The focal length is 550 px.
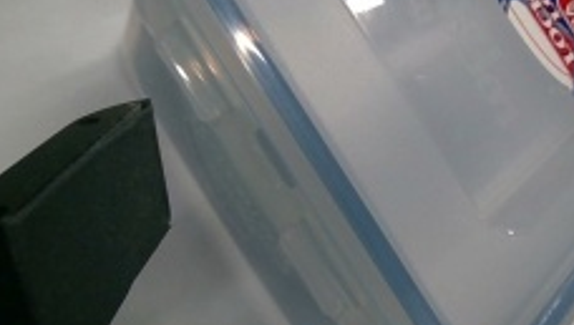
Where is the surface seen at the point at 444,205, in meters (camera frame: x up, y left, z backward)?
(-0.009, -0.031, -0.106)

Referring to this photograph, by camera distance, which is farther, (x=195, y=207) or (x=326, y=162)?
(x=195, y=207)

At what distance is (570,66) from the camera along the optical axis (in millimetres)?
131

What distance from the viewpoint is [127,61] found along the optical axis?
162mm

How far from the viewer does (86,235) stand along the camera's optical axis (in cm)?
7.3

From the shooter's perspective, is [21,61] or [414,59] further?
[21,61]

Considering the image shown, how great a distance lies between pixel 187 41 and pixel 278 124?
0.025 meters

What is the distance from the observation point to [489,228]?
0.358 feet

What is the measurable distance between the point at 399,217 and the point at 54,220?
59mm

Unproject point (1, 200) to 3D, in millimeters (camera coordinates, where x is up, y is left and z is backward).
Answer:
(-4, 31, -66)

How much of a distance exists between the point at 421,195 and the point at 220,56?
4.6 centimetres

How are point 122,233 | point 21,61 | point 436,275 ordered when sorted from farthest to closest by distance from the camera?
point 21,61 → point 436,275 → point 122,233

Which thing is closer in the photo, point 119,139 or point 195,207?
point 119,139

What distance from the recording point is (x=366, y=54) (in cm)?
10.8

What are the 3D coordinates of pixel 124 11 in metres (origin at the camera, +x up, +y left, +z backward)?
(0.044, 0.047, -0.166)

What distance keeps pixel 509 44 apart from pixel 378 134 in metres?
0.046

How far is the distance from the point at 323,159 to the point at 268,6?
0.101ft

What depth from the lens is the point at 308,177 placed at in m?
0.099

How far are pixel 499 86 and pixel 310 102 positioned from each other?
48 millimetres

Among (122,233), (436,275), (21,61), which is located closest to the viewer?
(122,233)

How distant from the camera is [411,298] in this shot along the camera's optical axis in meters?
0.099

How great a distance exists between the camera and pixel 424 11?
0.382ft

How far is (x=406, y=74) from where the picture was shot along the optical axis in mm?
111
